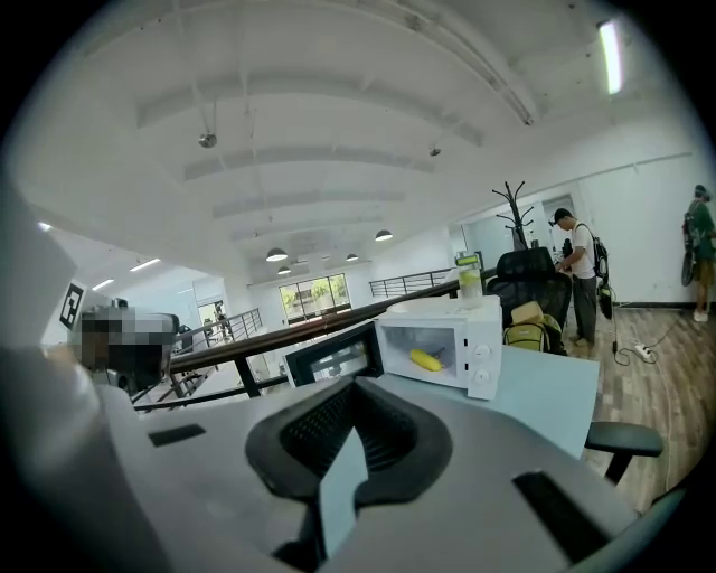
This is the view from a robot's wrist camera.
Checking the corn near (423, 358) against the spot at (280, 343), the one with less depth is the corn near (423, 358).
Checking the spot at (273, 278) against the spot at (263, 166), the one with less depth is the spot at (263, 166).
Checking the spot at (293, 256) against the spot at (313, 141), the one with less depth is the spot at (313, 141).
